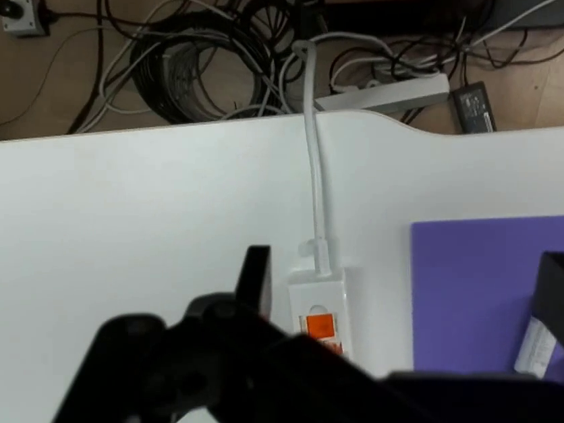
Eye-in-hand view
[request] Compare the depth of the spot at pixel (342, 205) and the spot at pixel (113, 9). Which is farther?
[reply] spot at pixel (113, 9)
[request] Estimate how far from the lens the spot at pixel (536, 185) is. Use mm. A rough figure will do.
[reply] 403
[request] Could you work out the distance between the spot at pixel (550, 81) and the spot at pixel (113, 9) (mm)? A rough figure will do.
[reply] 1036
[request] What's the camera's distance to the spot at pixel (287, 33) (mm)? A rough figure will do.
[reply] 1140
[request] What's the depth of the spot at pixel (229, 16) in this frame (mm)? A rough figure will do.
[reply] 1144
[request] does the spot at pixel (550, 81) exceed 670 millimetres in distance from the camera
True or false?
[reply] true
